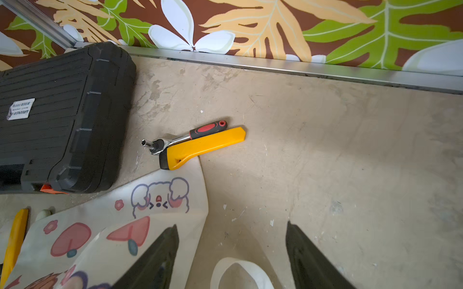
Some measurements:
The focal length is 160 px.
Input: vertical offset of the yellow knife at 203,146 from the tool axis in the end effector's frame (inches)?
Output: Down 1.4 in.
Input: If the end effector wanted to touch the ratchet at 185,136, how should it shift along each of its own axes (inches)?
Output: Left 3.2 in, down 1.2 in, forward 7.9 in.
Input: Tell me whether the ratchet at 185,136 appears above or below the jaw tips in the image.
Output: Above.
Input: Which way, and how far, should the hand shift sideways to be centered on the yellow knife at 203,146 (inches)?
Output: Left 1.9 in.
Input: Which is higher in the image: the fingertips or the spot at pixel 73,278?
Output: The fingertips.
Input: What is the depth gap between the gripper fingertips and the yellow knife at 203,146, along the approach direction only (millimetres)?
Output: 179 mm.
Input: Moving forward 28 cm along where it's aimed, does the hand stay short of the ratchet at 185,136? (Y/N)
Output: N.
